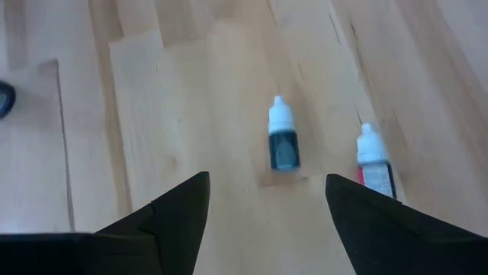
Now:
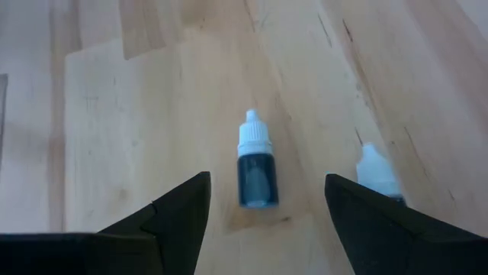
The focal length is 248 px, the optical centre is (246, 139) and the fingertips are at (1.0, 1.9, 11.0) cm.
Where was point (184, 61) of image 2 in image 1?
[216, 52]
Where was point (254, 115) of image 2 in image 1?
[280, 100]
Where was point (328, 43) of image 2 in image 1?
[337, 39]
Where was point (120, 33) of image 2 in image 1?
[156, 24]
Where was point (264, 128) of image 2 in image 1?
[288, 110]
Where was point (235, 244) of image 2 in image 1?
[266, 198]
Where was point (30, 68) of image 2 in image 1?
[77, 53]
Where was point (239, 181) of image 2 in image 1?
[270, 151]
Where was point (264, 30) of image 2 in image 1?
[285, 28]
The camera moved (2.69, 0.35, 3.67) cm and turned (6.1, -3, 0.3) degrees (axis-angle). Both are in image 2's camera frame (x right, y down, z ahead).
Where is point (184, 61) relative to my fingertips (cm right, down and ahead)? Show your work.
In image 1: (216, 52)
Lens distortion: small
With the camera's turn undone = (216, 52) rotated by (-6.1, 3, -0.3) degrees = (229, 81)
Disparity in x = 229 − 184 = 45 px
Pixels from centre = 229 − 246 = -17 px
Depth = (focal length × move right − pixels from centre × move ahead) ÷ disparity = (248 × 2.69 − (-17) × 3.67) ÷ 45 = (667.12 − (-62.39)) ÷ 45 = 729.51 ÷ 45 = 16.2 cm
Right of the camera = (x − centre x) × depth ÷ focal length = (184 − 246) × 16.2 ÷ 248 = -4.0 cm
Down from the camera = (y − centre y) × depth ÷ focal length = (61 − 139) × 16.2 ÷ 248 = -5.1 cm
Offset = (right, down, depth) − fingertips = (-4.0, -5.1, 16.2) − (1.0, 1.9, 11.0) = (-5.0, -7.0, 5.2) cm
Is that point where the fingertips would close? no
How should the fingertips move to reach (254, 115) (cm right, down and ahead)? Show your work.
In image 1: (280, 100)
Lens distortion: small
With the camera's turn undone = (280, 100) rotated by (-6.1, 3, -0.3) degrees = (293, 126)
Disparity in x = 293 − 254 = 39 px
Pixels from centre = 293 − 246 = 47 px
Depth = (focal length × move right − pixels from centre × move ahead) ÷ disparity = (248 × 2.69 − 47 × 3.67) ÷ 39 = (667.12 − 172.49) ÷ 39 = 494.63 ÷ 39 = 12.7 cm
Right of the camera = (x − centre x) × depth ÷ focal length = (254 − 246) × 12.7 ÷ 248 = 0.4 cm
Down from the camera = (y − centre y) × depth ÷ focal length = (115 − 139) × 12.7 ÷ 248 = -1.2 cm
Offset = (right, down, depth) − fingertips = (0.4, -1.2, 12.7) − (1.0, 1.9, 11.0) = (-0.6, -3.1, 1.7) cm
Is that point where the fingertips would close? no
